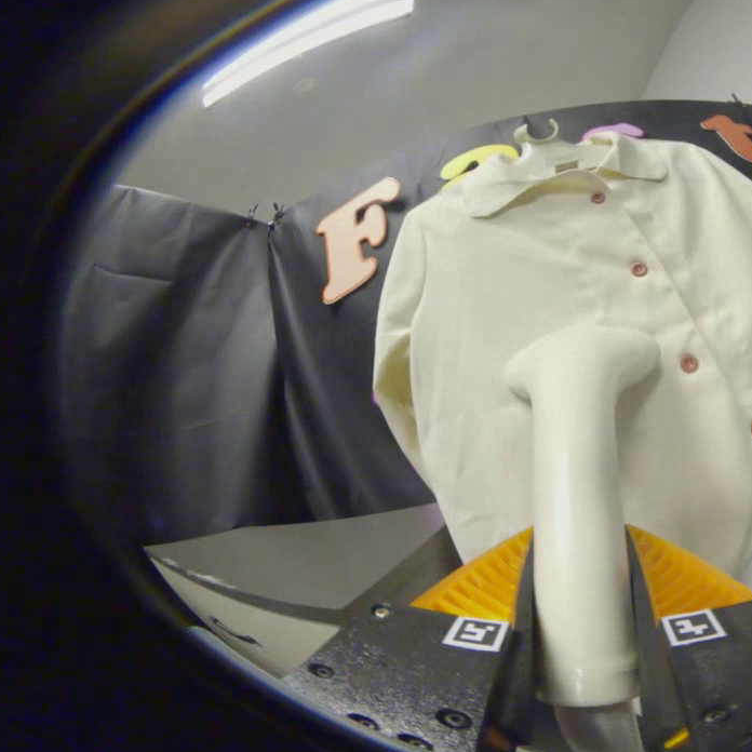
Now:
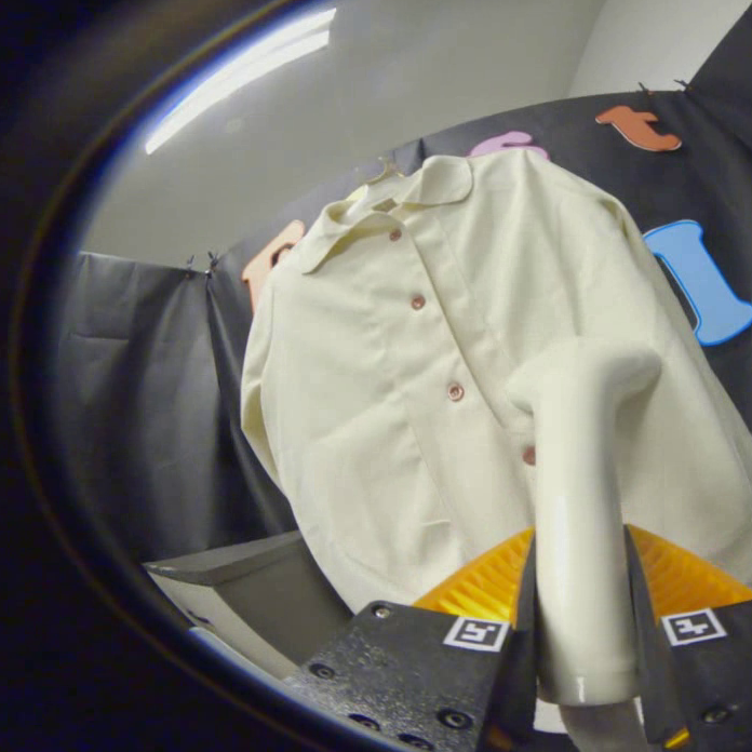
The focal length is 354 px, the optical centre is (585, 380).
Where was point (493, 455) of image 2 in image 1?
[725, 425]
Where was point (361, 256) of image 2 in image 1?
[557, 211]
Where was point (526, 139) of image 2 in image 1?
[640, 133]
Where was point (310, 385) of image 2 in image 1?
[495, 337]
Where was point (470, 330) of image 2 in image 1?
[696, 305]
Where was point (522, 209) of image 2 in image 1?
[720, 200]
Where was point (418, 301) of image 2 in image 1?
[640, 268]
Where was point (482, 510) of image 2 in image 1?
[707, 479]
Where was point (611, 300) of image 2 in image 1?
out of view
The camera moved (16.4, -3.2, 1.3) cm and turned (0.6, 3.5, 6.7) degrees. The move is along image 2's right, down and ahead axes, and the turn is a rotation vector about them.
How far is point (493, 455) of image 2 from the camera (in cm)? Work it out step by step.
Match in image 1: (725, 425)
Lens distortion: too large to triangulate
Estimated depth ≈ 24.9 cm
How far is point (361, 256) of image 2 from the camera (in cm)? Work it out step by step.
Match in image 1: (557, 211)
Lens distortion: too large to triangulate
Estimated depth ≈ 29.0 cm
